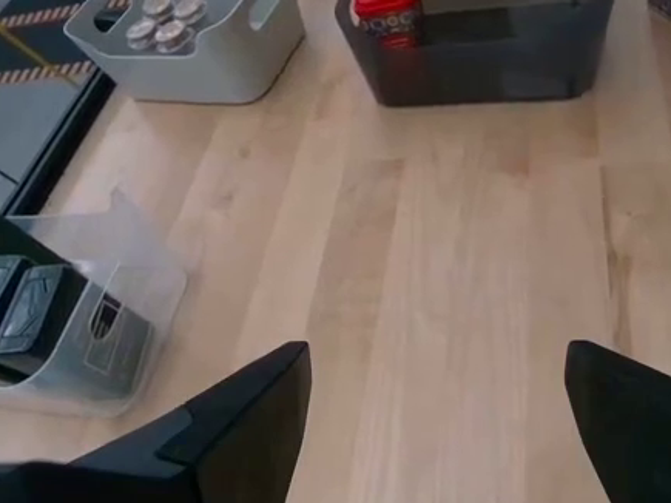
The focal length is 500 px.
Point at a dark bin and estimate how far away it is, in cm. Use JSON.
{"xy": [515, 53], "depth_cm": 36.0}
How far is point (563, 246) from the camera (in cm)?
31.5
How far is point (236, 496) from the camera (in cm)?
7.1
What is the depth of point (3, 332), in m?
0.272
